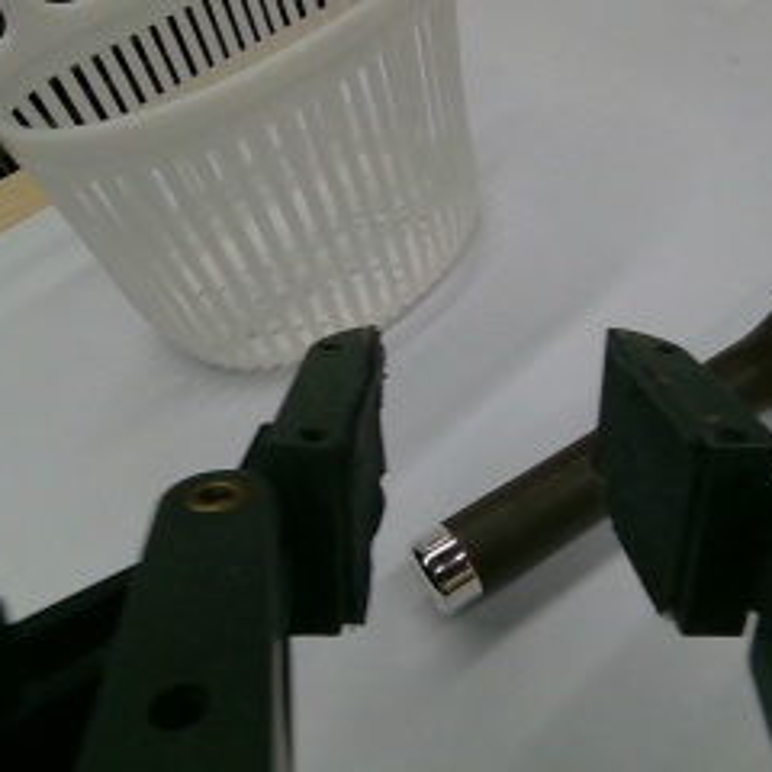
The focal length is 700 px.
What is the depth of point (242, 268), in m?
0.189
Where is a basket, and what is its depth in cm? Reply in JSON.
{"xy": [236, 136], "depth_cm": 15.6}
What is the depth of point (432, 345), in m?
0.217
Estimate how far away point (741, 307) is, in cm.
20.6
